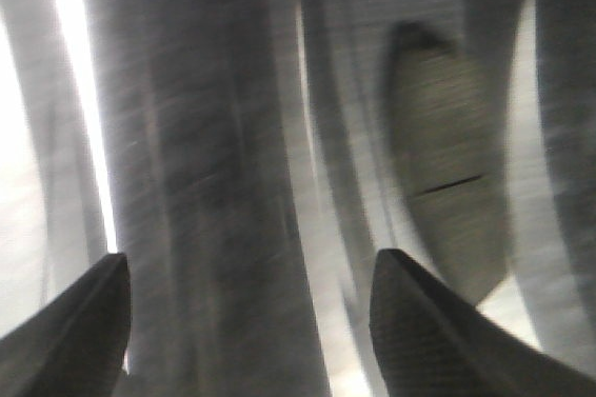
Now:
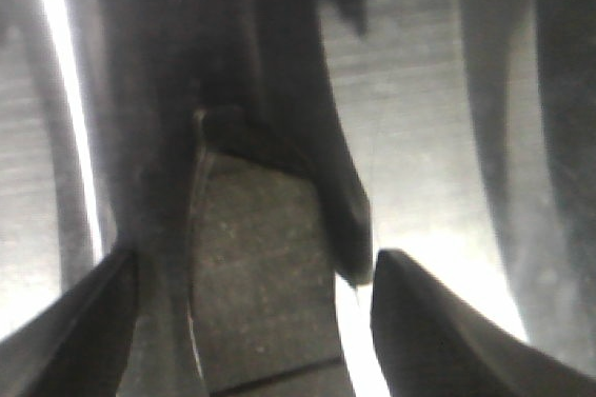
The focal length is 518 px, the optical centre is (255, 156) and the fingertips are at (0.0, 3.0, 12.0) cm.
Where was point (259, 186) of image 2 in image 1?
[441, 57]
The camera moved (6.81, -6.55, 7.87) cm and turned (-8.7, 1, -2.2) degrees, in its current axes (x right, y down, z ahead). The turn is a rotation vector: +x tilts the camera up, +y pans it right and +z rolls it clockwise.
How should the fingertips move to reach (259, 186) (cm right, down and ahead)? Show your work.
Same point in image 1: (441, 57)
Lens distortion: small
Without the rotation = (441, 57) rotated by (8.7, -1, 2.2) degrees = (444, -19)
Parallax in y = -19 - 186 = -205 px
Pixels from centre = -19 - 156 = -175 px
Depth = (focal length * move down - pixels from centre * move ahead) / parallax = (518 * (-6.55) - (-175) * 7.87) / (-205) = (-3392.9 - (-1377.25)) / (-205) = -2015.65 / (-205) = 9.8 cm
Right of the camera = (x - centre x) * depth / focal length = (259 - 255) * 9.8 / 518 = 0.1 cm
Down from the camera = (y - centre y) * depth / focal length = (186 - 156) * 9.8 / 518 = 0.6 cm
Offset = (right, down, depth) - fingertips = (0.1, 0.6, 9.8) - (0.0, 3.0, 12.0) = (0.1, -2.4, -2.2) cm
Would the fingertips close on that exact spot? no
